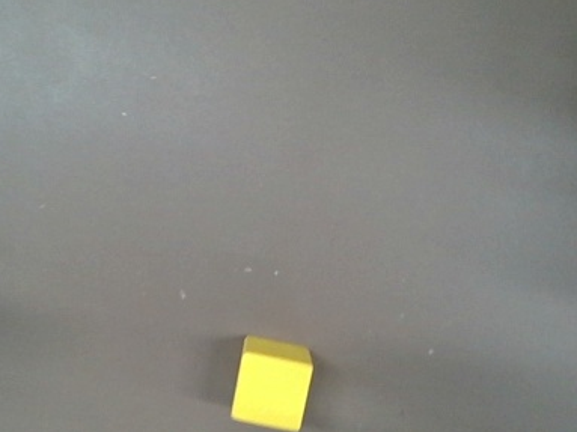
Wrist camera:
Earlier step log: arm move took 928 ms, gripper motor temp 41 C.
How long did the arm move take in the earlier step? The arm move took 928 ms.
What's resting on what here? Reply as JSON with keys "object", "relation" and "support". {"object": "yellow block", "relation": "on", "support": "grey surface"}
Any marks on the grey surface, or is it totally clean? It has a few small pale specks scattered on it.
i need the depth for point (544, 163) Maybe 17.3 inches.
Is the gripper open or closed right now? I can't tell, because no gripper fingers are visible in the photo.
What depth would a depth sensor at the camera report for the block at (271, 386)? That's 15.8 inches.
